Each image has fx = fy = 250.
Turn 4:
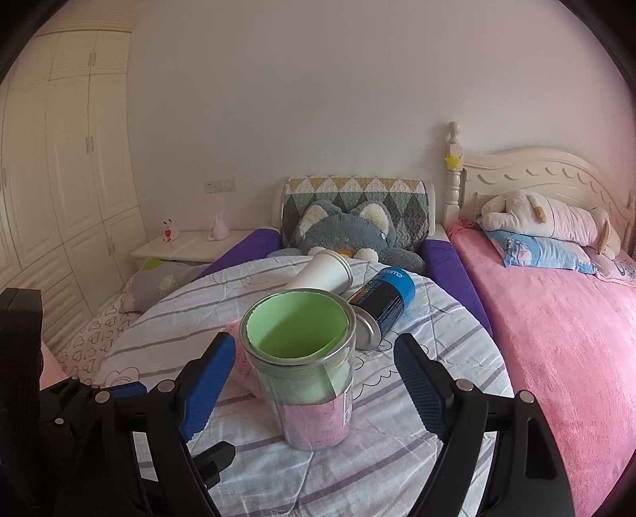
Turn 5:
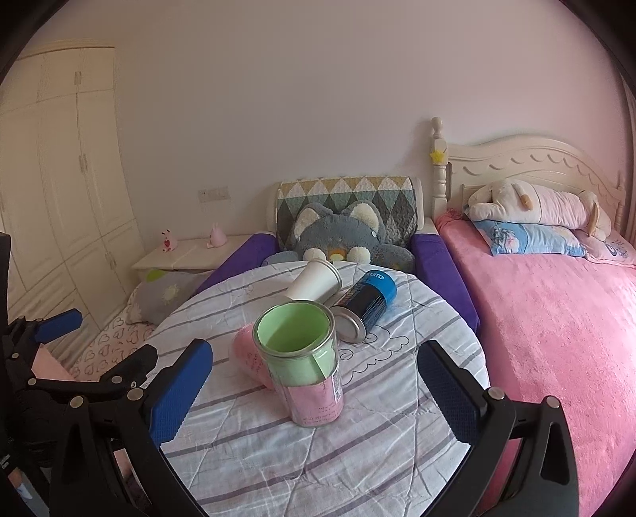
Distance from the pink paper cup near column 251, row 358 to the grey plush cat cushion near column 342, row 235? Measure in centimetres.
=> About 77.1 cm
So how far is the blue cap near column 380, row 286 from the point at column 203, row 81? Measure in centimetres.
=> About 157.5 cm
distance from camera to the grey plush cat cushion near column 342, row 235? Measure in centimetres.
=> About 97.4 cm
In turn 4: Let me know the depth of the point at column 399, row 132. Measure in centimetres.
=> About 97.9 cm
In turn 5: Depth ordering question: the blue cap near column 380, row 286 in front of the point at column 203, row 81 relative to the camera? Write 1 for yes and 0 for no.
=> 1
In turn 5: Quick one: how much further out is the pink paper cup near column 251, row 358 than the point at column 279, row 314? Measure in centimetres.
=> About 5.3 cm
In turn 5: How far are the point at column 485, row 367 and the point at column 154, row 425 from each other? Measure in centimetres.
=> About 35.8 cm
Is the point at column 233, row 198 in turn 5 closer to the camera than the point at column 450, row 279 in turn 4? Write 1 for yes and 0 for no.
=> 0
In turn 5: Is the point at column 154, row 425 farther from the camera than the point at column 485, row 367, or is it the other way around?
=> The point at column 485, row 367
